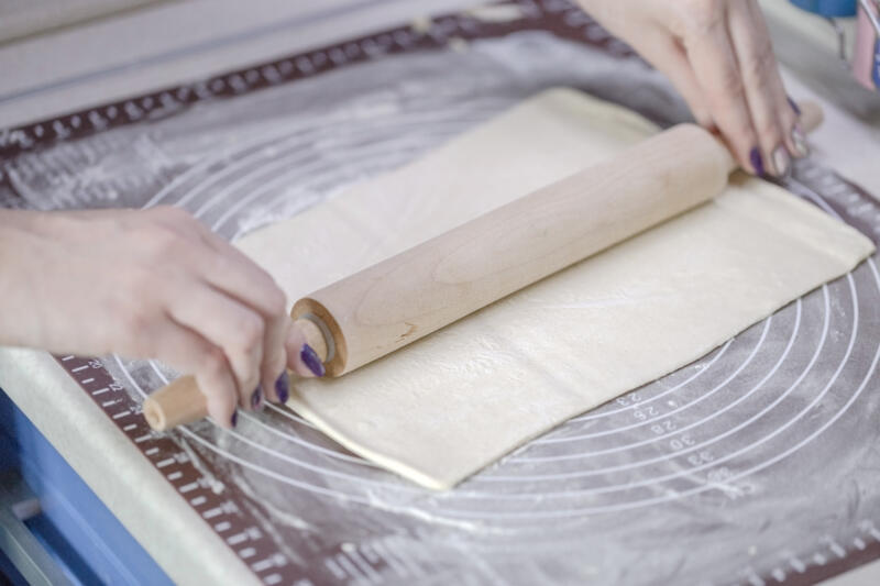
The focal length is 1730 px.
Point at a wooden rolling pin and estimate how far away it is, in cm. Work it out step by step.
Pixel: (496, 253)
Edges: (150, 418), (815, 110)
Size in the image = sqrt((815 - 150)**2 + (418 - 110)**2) = 733 px
True size ~ 38.0 cm
Distance = focal length * true size / size in the image = 1730 * 38.0 / 733 = 89.7 cm
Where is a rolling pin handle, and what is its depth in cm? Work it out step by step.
Pixel: (191, 397)
Edges: (145, 417), (323, 333)
Size in the image = sqrt((323 - 145)**2 + (417 - 333)**2) = 197 px
True size ~ 9.2 cm
Distance = focal length * true size / size in the image = 1730 * 9.2 / 197 = 80.8 cm
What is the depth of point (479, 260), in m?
0.885
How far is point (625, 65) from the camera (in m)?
1.153
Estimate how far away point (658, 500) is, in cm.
80.6
